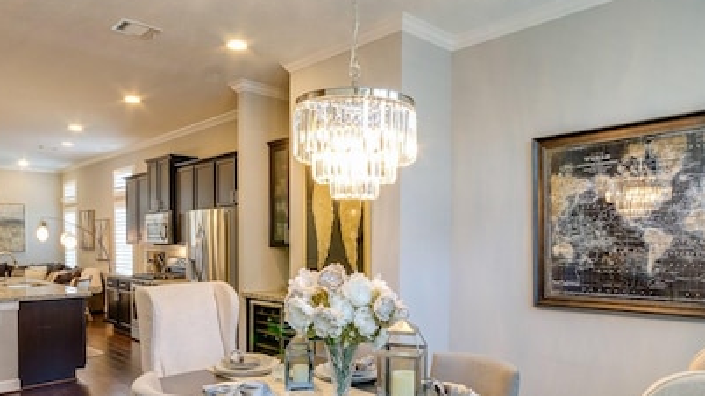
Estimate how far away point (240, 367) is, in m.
2.484
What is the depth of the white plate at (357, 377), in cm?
237.5
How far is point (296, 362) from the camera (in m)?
2.232
